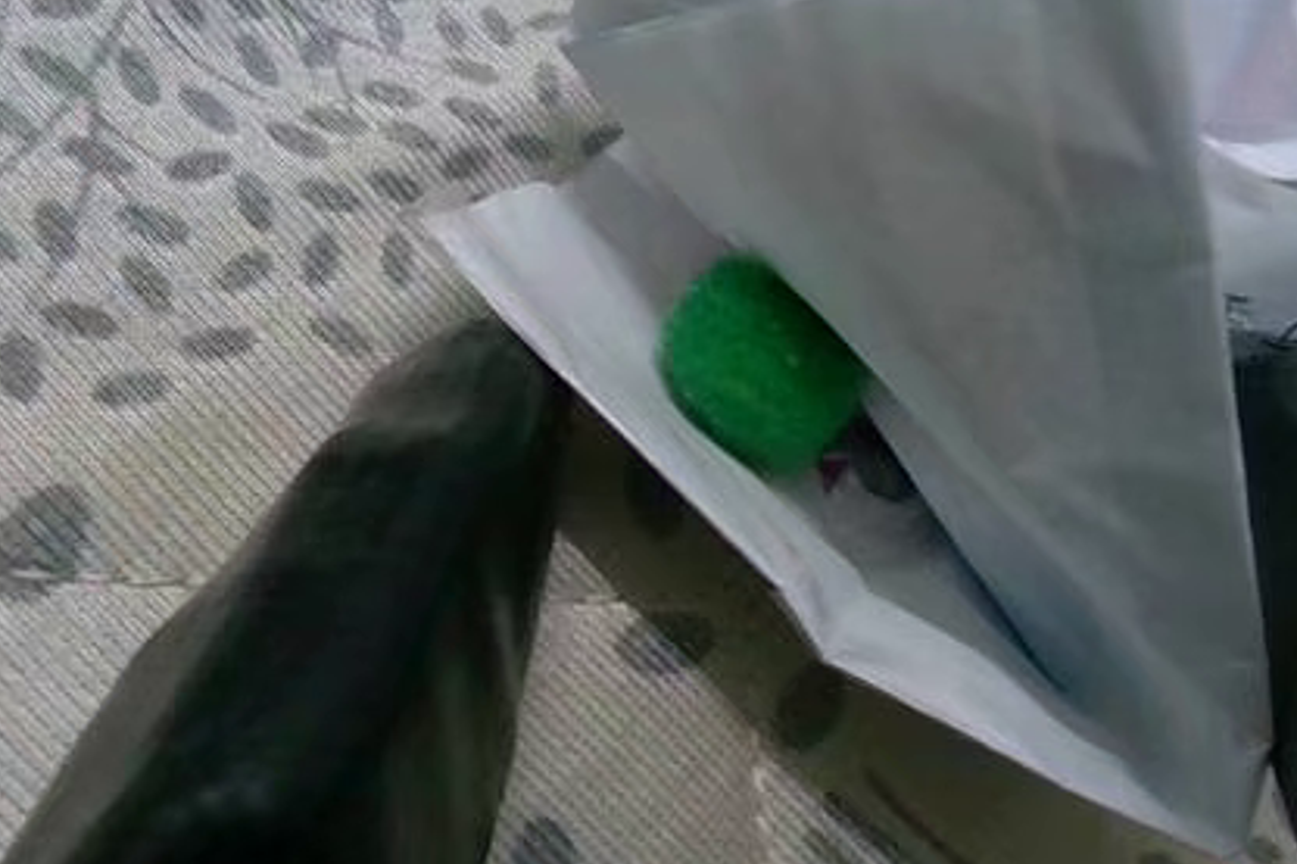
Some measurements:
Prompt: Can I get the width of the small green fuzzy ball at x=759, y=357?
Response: 1.7 centimeters

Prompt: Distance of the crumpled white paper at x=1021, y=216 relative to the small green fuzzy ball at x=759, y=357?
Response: 2.7 centimeters

